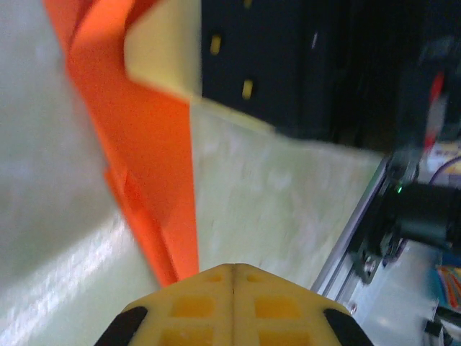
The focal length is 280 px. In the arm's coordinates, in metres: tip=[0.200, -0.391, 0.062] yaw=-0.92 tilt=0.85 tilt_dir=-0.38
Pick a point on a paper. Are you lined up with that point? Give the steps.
Paper: at (147, 151)
Spot straight below the gripper: (160, 228)
Gap right in the image ≈ -0.006 m
Gap up in the image ≈ 0.036 m
Image right, in the arm's axes = (cos(yaw), sin(yaw)) = (cos(-0.92), sin(-0.92)) = (0.606, -0.796)
Image up, in the arm's axes = (-sin(yaw), cos(yaw)) = (0.796, 0.606)
Move = gap right * image right + gap up * image up = -0.006 * (0.606, -0.796) + 0.036 * (0.796, 0.606) = (0.025, 0.027) m
New position = tip + move = (0.200, -0.391) + (0.025, 0.027) = (0.225, -0.364) m
Length of the move = sqrt(0.025^2 + 0.027^2) = 0.037 m
Lined up (within 0.02 m)? 0.037 >= 0.02, so no
